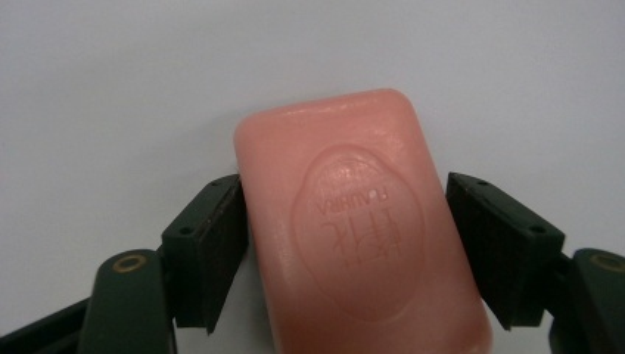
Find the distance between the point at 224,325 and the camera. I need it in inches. 4.0
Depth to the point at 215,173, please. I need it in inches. 4.4
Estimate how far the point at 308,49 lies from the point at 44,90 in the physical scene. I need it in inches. 3.9
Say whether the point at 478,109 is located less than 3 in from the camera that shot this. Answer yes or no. No.
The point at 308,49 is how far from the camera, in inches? 4.9
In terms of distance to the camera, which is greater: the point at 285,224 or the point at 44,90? point at 44,90
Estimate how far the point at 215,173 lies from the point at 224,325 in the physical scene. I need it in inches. 2.0
